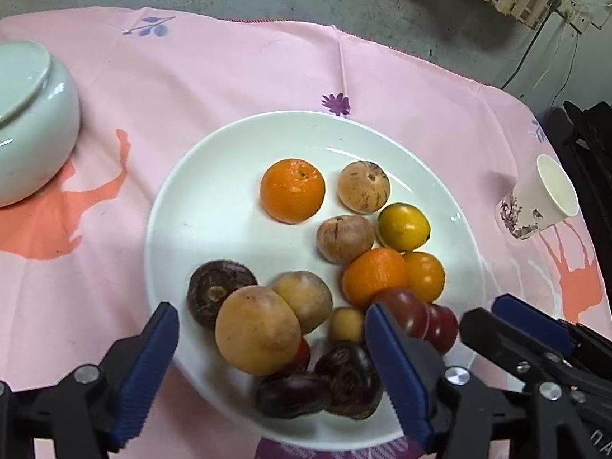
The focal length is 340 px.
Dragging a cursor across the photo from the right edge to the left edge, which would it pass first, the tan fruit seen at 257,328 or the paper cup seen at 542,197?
the paper cup
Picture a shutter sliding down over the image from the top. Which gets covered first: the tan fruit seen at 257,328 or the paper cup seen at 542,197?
the paper cup
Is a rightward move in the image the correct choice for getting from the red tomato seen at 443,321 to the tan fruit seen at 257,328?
no
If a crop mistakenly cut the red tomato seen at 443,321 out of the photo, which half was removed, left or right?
right
